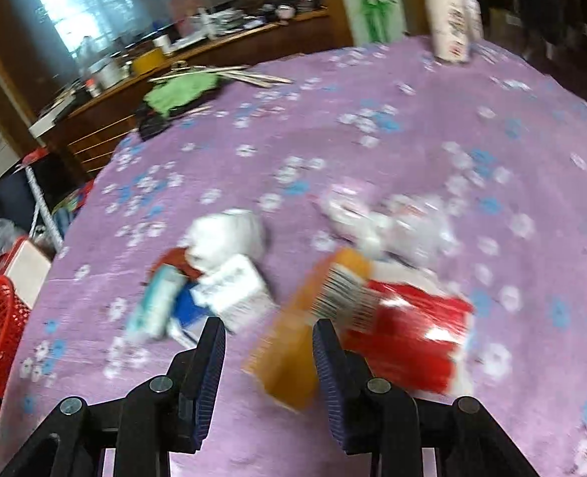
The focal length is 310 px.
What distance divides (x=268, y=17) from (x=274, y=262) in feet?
2.40

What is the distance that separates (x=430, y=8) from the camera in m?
0.41

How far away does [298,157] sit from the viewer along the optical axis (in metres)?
0.36

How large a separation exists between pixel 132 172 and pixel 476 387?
1.767 feet

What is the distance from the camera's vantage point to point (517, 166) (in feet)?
0.85

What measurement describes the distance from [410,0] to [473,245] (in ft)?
2.85

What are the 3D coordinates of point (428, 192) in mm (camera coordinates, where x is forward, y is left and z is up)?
(273, -131, 44)

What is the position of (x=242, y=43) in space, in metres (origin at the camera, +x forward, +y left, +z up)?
(0.717, 0.128, 0.542)

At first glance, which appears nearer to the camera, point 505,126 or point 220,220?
point 220,220

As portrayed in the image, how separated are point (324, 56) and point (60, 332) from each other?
28.43 inches

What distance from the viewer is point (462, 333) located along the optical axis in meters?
0.16

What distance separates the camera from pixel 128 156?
1.663ft

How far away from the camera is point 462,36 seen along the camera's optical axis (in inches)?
16.35

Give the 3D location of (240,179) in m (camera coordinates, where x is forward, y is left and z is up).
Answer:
(0.359, 0.062, 0.071)

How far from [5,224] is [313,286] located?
1.25 meters

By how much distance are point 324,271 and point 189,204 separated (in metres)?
0.23

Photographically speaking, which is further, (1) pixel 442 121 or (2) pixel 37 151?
(2) pixel 37 151

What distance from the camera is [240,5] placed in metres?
0.70

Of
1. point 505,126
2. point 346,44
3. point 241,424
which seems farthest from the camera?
point 346,44

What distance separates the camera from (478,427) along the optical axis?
5.9 cm

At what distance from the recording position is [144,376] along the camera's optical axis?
216mm

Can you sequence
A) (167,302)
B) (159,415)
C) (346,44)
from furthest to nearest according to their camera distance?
(346,44) > (167,302) > (159,415)

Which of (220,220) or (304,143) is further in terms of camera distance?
(304,143)
